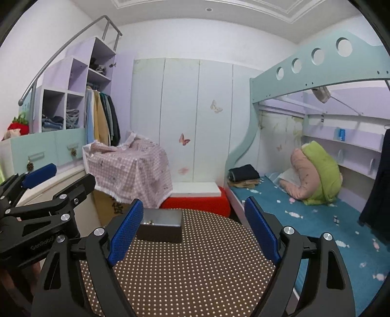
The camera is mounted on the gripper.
**Question:** Need depth of the box located at (161, 228) from the camera. Measure in m. Number only.
**Answer:** 0.4

**Question:** The spot at pixel (277, 123) — depth in m? Number only.
**Answer:** 1.7

**Question:** Estimate depth: the spot at pixel (301, 115). Measure in m. Number only.
**Answer:** 1.6

**Question:** Is the spot at pixel (193, 180) more in the foreground than the spot at pixel (87, 133)?
**Answer:** no

**Question:** How far is the spot at pixel (221, 166) from me, looking through this camera in m? Number only.
**Answer:** 1.8

**Question:** How far would I have to move to get from the spot at pixel (193, 180) to the box located at (161, 228) in a straight line in m? Number only.
**Answer:** 1.4

**Question:** Which of the spot at pixel (225, 238) or the spot at pixel (294, 173) is the shorter distance from the camera?
**Answer:** spot at pixel (225, 238)

**Question:** what's the real distance the spot at pixel (294, 173) to the spot at pixel (221, 166)
Measure in m. Number only.
**Answer:** 0.9

